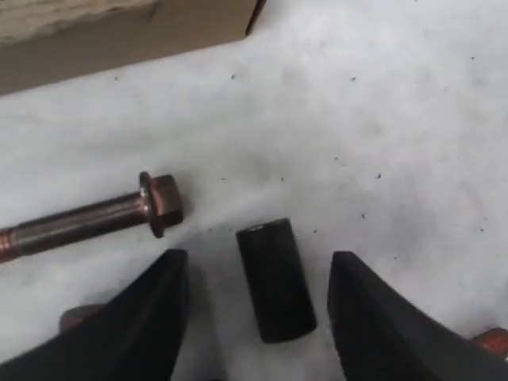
[request] what is distance of the black sleeve at (277, 279) to the camera
[reply] ~12.5 cm
[request] The black sleeve at (277, 279) — real length?
[reply] ~3.7 cm
[request] The black sleeve at (277, 279) width?
[reply] ~1.9 cm
[request] Give the depth of the hex-headed bolt at (88, 218) relative to the camera.
[reply] ~11.8 cm
[request] Compute the norm of the vector from the hex-headed bolt at (88, 218) to the black sleeve at (277, 279).
[reply] ~6.1 cm
